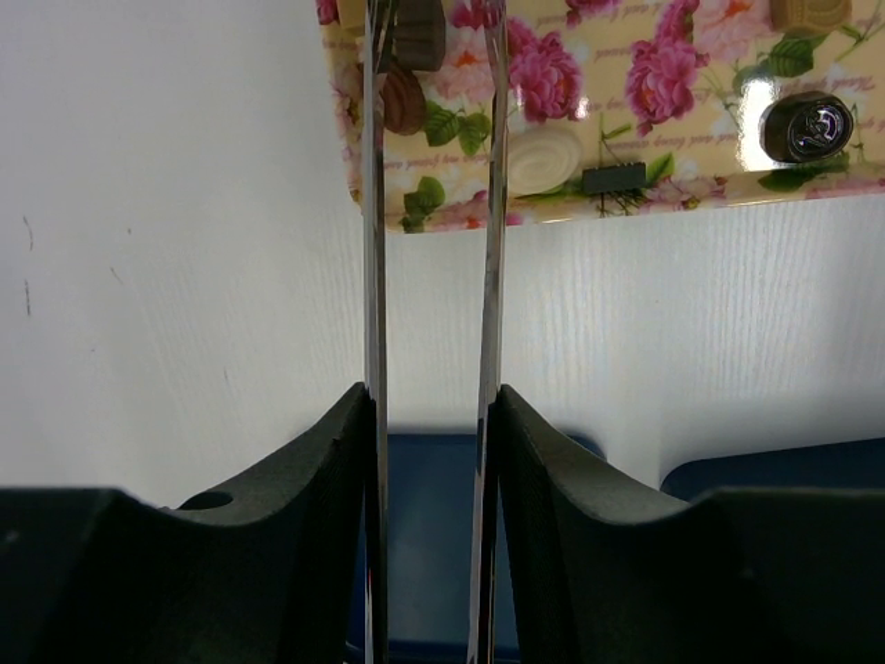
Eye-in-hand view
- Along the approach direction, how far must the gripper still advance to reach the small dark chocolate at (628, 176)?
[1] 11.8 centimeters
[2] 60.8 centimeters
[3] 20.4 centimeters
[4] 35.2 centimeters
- 1
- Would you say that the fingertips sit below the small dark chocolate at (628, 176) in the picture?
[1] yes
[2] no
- 1
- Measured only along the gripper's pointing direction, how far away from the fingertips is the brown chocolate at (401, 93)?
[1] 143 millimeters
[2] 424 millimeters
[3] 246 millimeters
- 1
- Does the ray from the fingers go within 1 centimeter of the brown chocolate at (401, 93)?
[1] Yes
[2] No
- 2
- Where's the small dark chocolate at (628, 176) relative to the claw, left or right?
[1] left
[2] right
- 2
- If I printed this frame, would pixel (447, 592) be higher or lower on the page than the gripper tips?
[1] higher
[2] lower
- 2
